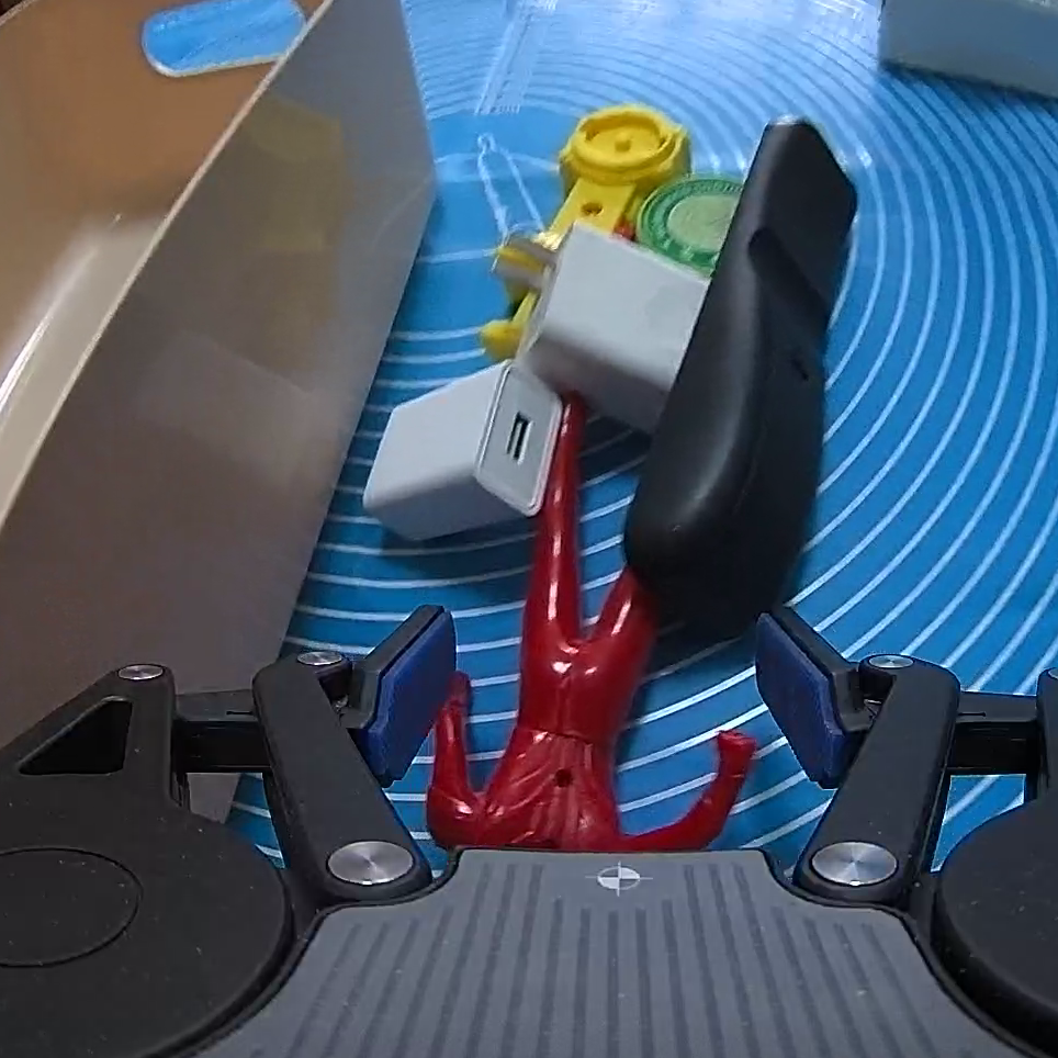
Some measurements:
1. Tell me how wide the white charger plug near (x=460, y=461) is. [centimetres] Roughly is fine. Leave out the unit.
5
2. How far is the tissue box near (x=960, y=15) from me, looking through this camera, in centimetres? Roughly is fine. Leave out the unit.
30
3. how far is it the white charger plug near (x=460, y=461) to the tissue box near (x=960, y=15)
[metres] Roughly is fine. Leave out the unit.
0.28
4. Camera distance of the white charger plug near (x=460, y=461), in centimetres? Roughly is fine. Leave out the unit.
19
